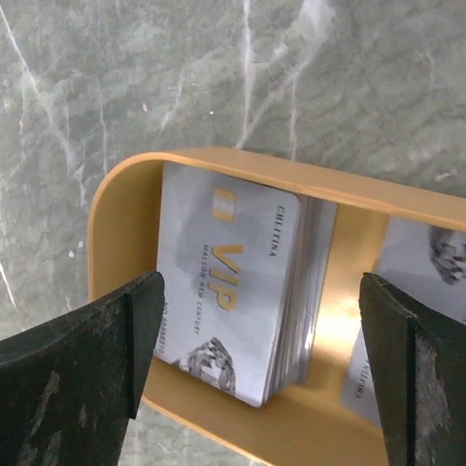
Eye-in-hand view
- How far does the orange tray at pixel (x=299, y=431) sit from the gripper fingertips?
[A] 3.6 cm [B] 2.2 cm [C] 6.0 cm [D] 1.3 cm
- [C] 6.0 cm
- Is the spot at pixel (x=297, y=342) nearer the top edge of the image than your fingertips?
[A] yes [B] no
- [B] no
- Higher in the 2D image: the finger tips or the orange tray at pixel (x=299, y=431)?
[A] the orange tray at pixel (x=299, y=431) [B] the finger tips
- [B] the finger tips
